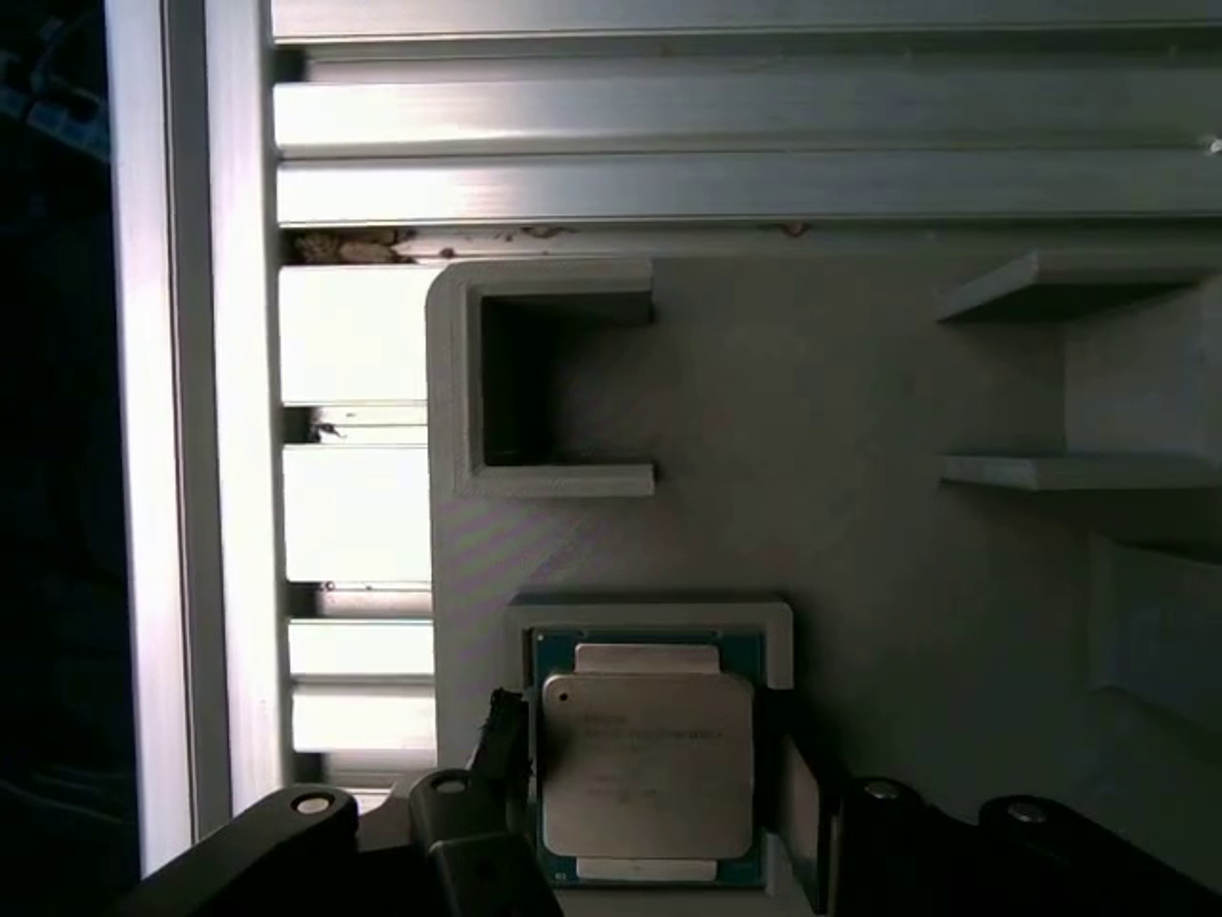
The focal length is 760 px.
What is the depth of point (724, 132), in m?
0.16
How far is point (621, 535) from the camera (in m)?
0.16
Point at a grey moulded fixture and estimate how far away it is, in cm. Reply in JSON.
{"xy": [506, 323], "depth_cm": 14.0}
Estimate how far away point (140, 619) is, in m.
0.17
